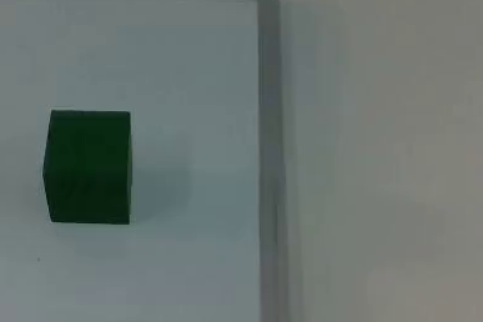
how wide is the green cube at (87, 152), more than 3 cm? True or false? true
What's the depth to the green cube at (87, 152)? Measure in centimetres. Estimated at 43.6 cm.
